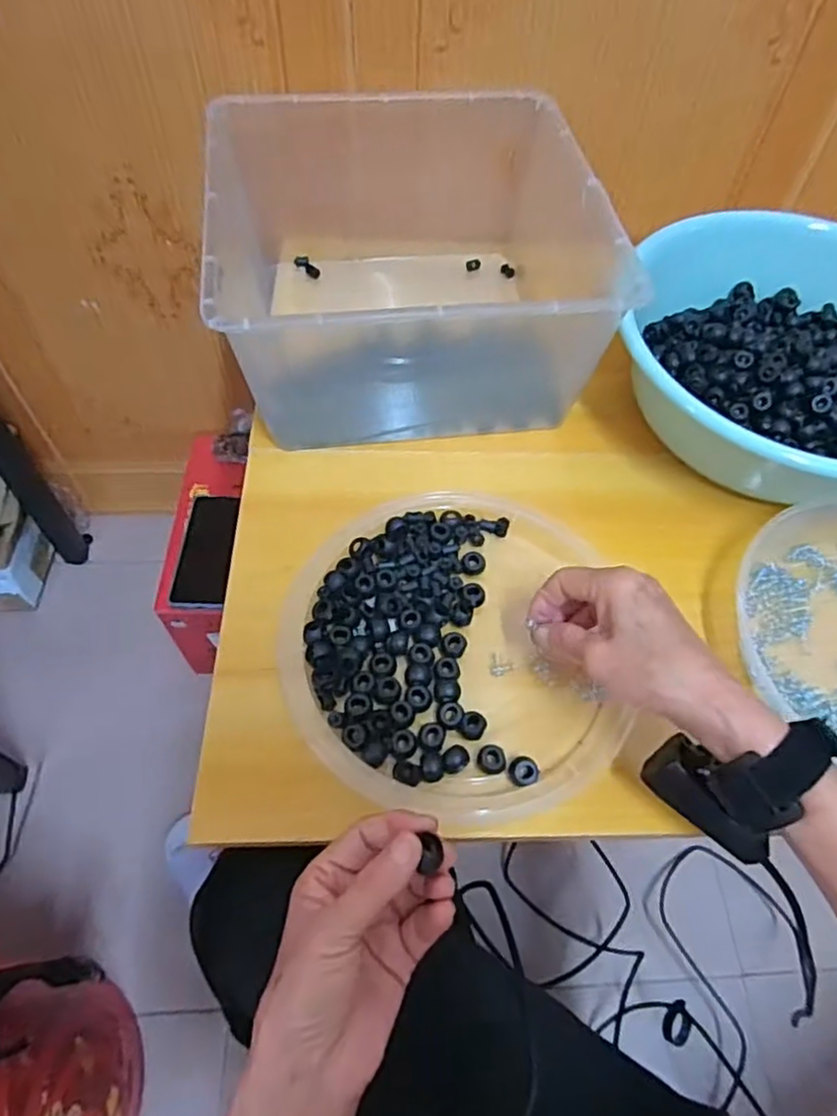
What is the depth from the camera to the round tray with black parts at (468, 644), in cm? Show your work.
Edges: (290, 714), (634, 717)
Actual size parallel to the image plane ≈ 23.0 cm
Size in pixels = √((634 − 290)² + (717 − 714)²) = 344 px
Focal length ≈ 670 px
Distance = focal length × actual size ÷ size in pixels = 670 × 23.0 ÷ 344 = 44.8 cm
